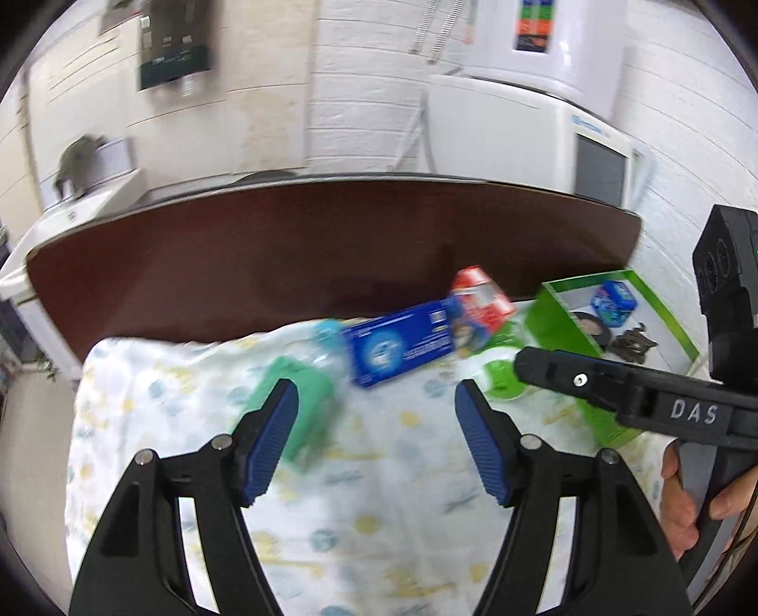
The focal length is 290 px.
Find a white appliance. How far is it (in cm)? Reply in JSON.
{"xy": [485, 129], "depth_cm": 35.9}
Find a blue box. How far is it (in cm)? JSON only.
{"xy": [385, 347], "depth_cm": 24.2}
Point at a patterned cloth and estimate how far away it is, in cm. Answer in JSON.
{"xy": [393, 525], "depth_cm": 17.0}
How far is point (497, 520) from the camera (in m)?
0.17
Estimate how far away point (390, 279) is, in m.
0.28
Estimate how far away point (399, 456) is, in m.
0.21
